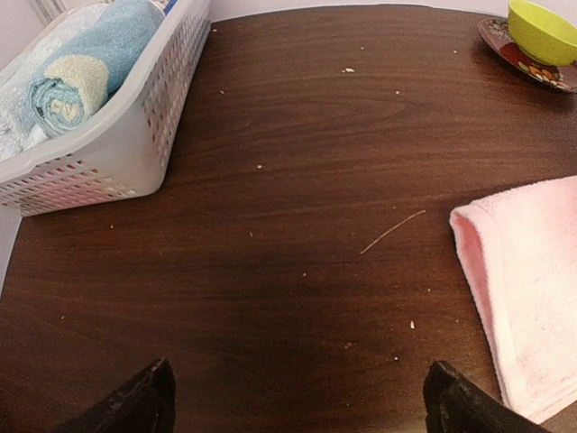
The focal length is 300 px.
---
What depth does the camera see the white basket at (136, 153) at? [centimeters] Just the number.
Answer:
17.1
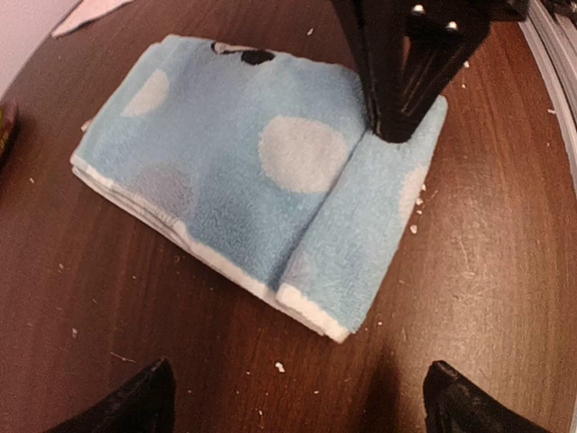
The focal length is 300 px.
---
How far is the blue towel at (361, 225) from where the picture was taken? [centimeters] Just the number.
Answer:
11.6
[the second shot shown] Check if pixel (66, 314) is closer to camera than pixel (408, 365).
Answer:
no
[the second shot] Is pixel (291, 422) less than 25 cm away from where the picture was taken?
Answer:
yes
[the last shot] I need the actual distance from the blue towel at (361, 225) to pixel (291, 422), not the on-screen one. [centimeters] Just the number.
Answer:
9.1
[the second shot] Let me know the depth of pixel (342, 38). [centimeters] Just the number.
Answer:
19.1
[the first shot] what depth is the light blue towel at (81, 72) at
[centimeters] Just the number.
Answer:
12.0
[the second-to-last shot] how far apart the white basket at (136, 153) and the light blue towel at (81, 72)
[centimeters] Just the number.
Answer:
6.4
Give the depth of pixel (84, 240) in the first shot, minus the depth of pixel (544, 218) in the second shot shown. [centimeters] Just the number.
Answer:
8.8
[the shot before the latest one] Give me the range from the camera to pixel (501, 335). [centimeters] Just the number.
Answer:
14.0
